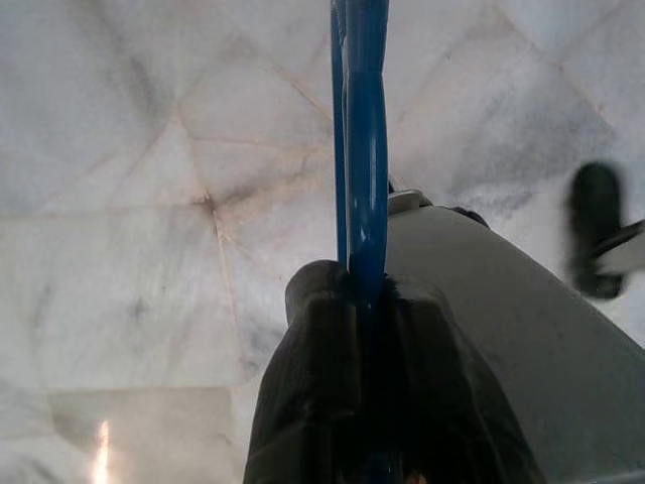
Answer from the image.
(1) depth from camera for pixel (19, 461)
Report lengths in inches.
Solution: 33.2 inches
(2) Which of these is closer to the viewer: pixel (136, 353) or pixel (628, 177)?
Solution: pixel (628, 177)
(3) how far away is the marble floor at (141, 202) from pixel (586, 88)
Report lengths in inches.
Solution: 26.6 inches
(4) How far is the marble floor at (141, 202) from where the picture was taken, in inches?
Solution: 24.9 inches
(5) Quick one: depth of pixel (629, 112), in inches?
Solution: 22.8 inches
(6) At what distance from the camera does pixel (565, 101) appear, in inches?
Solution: 22.6 inches
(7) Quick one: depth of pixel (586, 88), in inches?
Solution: 22.5 inches
